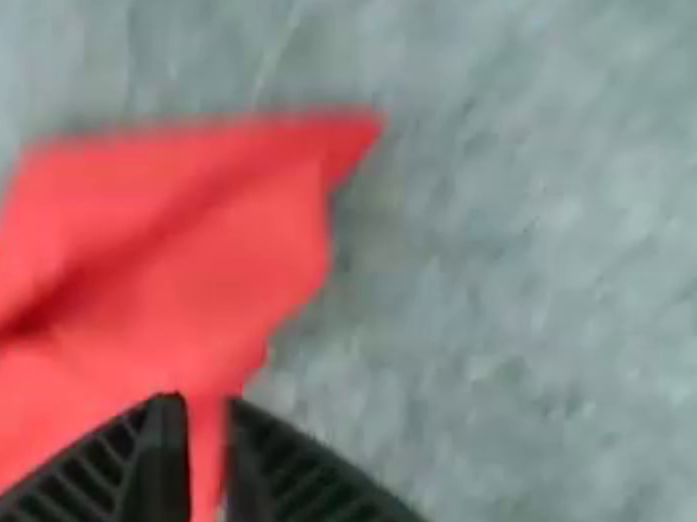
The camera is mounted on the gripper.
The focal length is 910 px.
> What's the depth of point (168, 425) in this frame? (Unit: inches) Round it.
5 in.
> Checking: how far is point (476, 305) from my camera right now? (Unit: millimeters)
233 mm.
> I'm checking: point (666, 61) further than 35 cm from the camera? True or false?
False.
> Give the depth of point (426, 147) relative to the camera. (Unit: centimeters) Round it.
22 cm.
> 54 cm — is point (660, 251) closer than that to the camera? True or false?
True.
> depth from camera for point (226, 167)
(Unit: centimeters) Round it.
21 cm.
